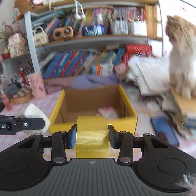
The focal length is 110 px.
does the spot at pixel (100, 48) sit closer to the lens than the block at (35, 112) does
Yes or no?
no
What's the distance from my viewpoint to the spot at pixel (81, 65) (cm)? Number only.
82
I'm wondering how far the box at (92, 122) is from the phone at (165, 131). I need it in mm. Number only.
344
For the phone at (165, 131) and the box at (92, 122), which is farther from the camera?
phone
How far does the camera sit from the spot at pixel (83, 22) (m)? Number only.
0.66
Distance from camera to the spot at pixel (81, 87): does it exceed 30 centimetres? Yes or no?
yes
